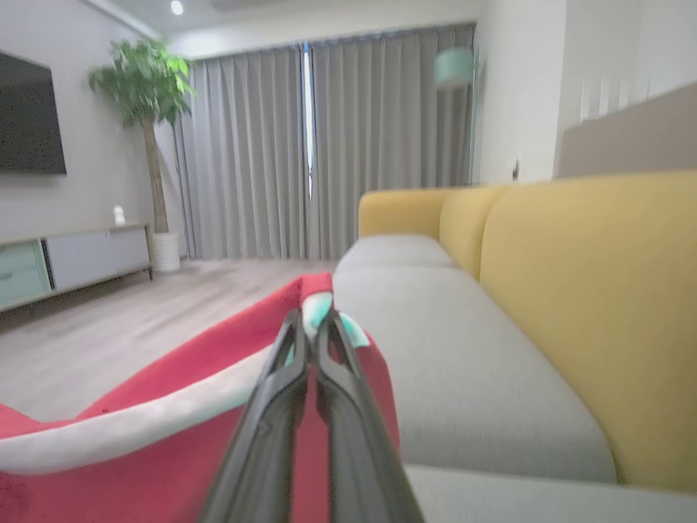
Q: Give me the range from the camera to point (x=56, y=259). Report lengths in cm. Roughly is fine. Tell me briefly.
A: Point (x=56, y=259) lies at roughly 195 centimetres from the camera.
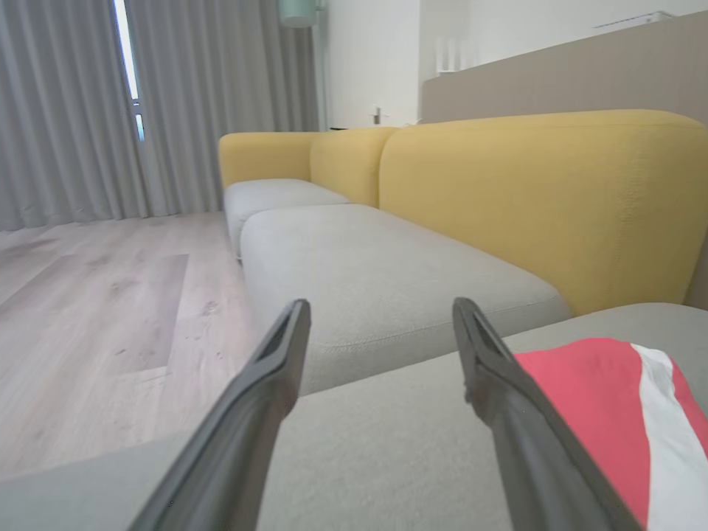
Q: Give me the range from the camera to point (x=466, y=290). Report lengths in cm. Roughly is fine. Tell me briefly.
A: Point (x=466, y=290) lies at roughly 65 centimetres from the camera.
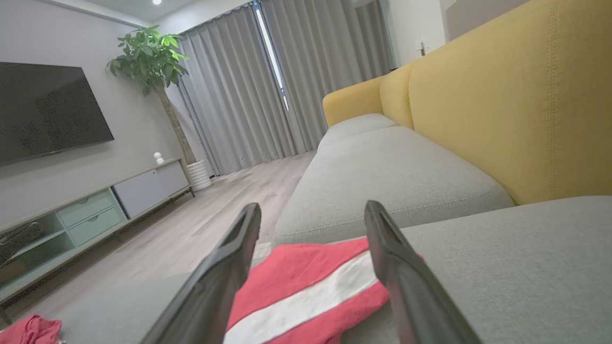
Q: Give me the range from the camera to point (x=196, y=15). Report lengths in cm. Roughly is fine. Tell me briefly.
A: Point (x=196, y=15) lies at roughly 350 centimetres from the camera.
